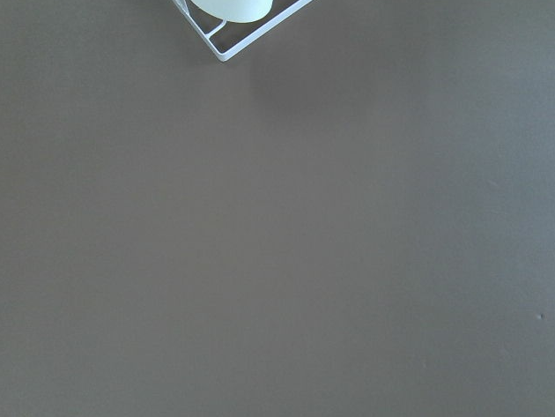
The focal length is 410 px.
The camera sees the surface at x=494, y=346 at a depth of 15 inches.
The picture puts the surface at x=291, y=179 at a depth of 16 inches.
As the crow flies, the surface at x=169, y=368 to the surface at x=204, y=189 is 7 inches.
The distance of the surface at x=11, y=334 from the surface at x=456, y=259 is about 17 inches.
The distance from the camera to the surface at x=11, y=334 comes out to 14 inches.
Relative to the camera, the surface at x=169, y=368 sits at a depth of 15 inches.
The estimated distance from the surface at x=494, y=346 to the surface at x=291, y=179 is 10 inches.
